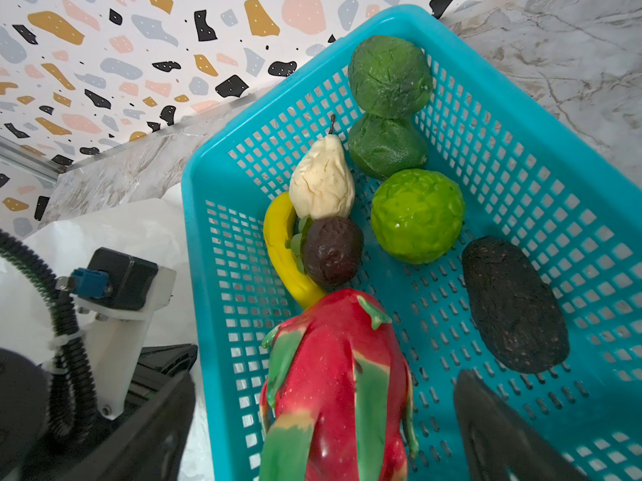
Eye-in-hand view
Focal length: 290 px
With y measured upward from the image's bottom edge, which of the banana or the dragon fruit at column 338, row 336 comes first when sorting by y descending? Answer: the banana
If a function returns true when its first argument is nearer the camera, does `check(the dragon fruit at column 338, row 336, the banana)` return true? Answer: yes
